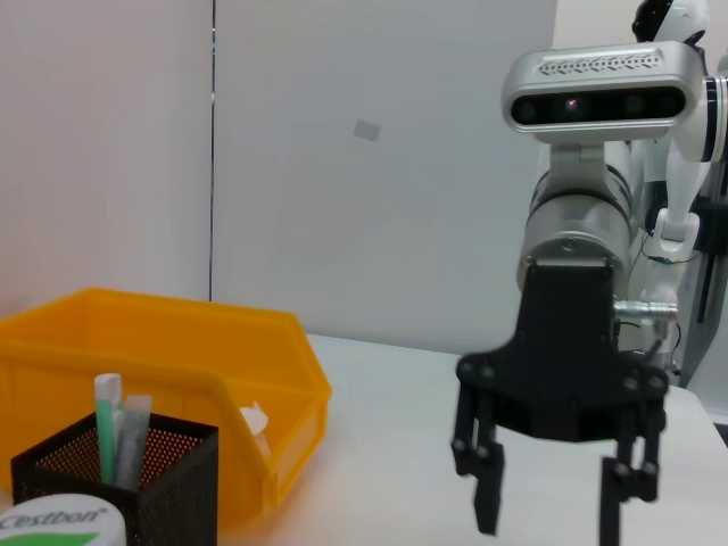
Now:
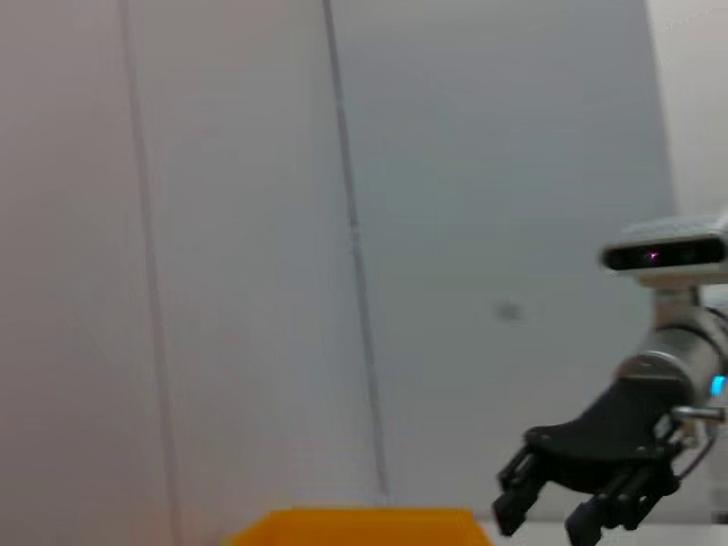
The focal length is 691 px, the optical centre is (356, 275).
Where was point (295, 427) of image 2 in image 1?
[117, 206]
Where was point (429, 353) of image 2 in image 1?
[278, 158]
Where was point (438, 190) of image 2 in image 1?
out of view
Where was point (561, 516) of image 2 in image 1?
[375, 335]
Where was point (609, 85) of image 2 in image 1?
out of view
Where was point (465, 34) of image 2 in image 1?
out of view
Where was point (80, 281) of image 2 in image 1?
out of view
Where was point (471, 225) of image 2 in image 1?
[349, 26]
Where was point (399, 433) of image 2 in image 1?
[233, 236]
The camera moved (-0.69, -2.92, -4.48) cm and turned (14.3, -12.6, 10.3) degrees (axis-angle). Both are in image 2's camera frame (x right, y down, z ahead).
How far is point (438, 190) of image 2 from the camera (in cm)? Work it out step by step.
In image 1: out of view, so can't triangulate
Depth by eye ~ 91.7 cm
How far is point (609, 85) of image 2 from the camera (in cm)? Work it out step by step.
In image 1: out of view, so can't triangulate
Depth by eye ~ 83.3 cm
